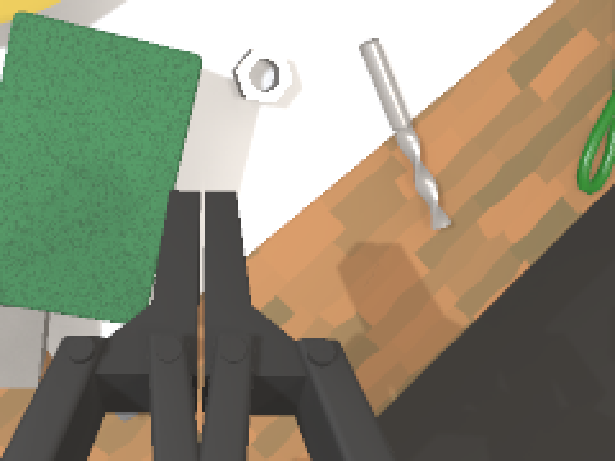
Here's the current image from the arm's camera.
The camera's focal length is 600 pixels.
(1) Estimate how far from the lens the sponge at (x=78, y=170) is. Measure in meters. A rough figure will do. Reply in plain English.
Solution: The camera sees the sponge at (x=78, y=170) at a depth of 0.18 m.
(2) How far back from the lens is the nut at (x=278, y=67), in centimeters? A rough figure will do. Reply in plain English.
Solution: The nut at (x=278, y=67) lies at roughly 23 cm from the camera.
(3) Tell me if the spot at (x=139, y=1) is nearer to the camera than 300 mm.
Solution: yes
